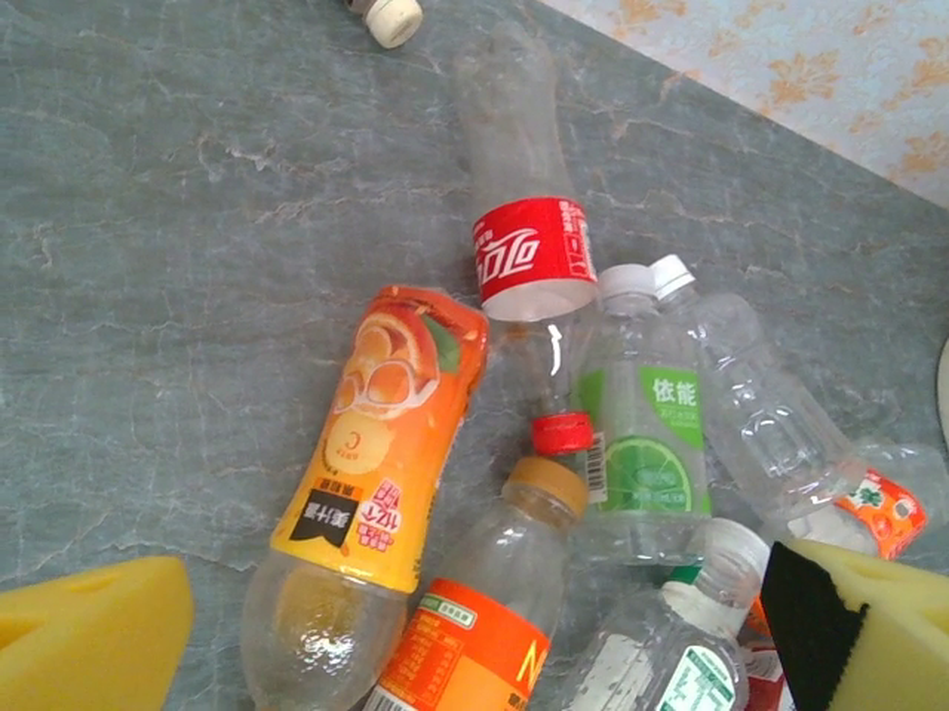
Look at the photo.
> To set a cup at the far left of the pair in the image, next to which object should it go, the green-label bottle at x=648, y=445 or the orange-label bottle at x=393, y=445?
The orange-label bottle
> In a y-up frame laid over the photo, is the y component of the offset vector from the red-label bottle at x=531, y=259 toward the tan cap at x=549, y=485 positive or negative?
Negative
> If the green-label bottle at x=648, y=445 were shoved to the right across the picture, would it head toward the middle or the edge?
The edge
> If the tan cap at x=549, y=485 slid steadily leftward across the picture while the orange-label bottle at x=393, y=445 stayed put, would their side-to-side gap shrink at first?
Yes
